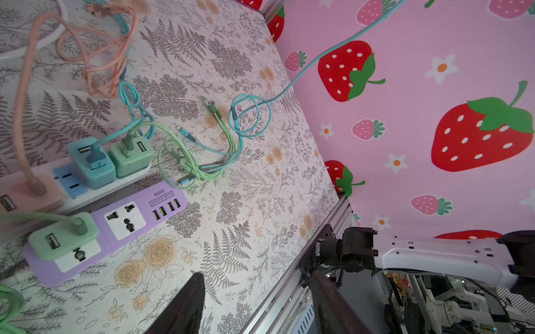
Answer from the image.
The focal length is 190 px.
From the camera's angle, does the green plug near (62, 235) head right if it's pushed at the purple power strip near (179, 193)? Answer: Yes.
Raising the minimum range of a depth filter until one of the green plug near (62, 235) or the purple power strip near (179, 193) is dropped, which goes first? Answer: The green plug.
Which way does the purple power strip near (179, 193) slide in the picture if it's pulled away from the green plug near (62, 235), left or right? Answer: Right.
